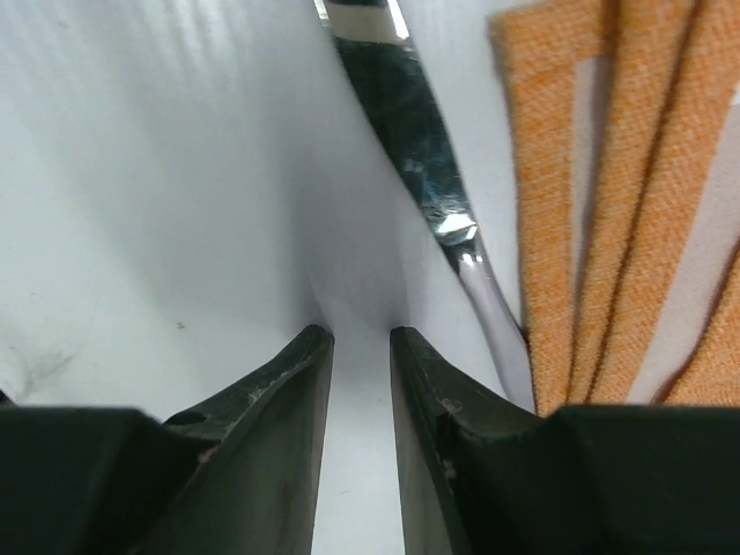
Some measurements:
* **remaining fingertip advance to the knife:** 2 cm.
